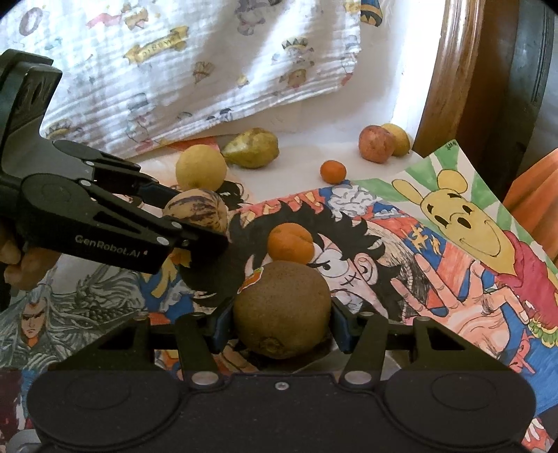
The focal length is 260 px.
(1) Say the depth of the brown kiwi seen at [281, 310]. No need to be exact. Tell me briefly.
Solution: Close to 11 cm.
(2) Which lies at a shorter distance from the camera: the printed white cloth seen at [174, 70] or point [461, 129]? Answer in a sentence.
Solution: That would be the printed white cloth seen at [174, 70].
(3) Say the depth of point [183, 97]. No need to be exact. Answer in a sentence.
Solution: That's 26 cm.
(4) If I drew a straight line from the brown kiwi seen at [281, 310] to the printed white cloth seen at [174, 70], how long would it be? No need to be exact. Tell me briefly.
Solution: About 27 cm apart.
(5) How far into the scene is point [455, 53], counting from the camera? No need to be exact. Answer in a sentence.
Solution: It's about 27 cm away.
(6) How far does point [481, 111] lie from the point of view of this shot? No need to be exact. Answer in a sentence.
Solution: The depth is 35 cm.
(7) how far point [461, 129] from point [129, 139]
No need to be exact. Tell me briefly.
Solution: Around 52 cm, point to point.
